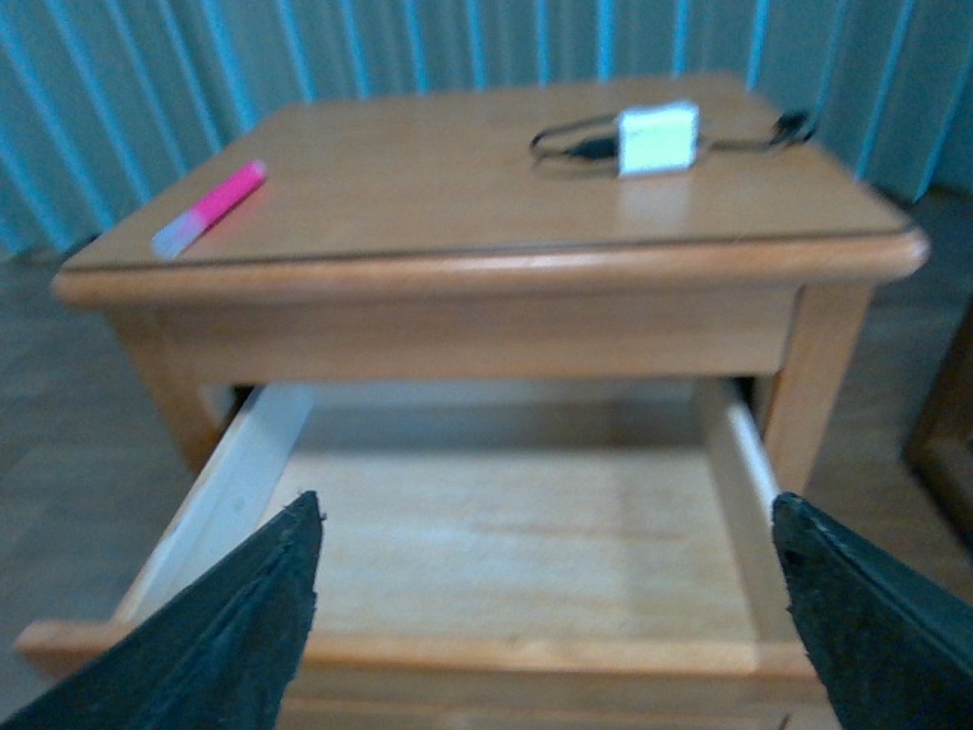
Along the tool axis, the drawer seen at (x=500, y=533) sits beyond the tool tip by 232 millimeters.
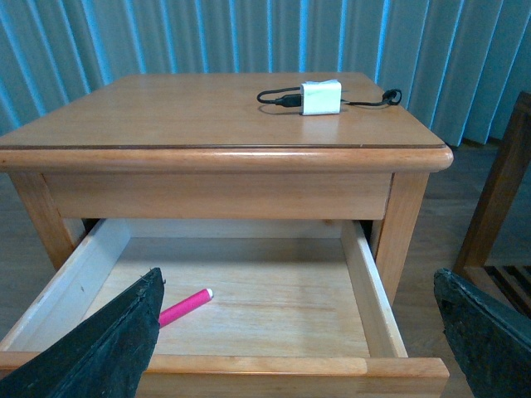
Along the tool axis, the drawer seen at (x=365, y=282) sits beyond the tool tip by 197 millimeters.
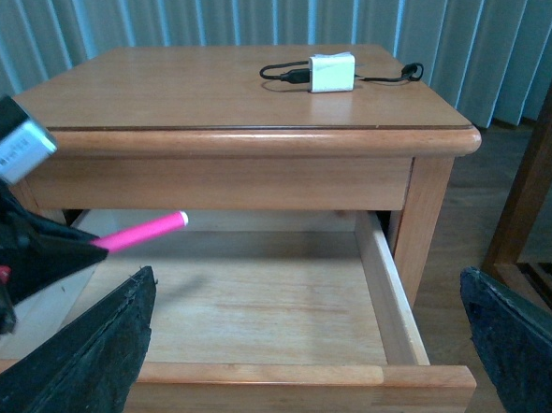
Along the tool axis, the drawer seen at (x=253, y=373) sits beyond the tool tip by 68 millimeters.
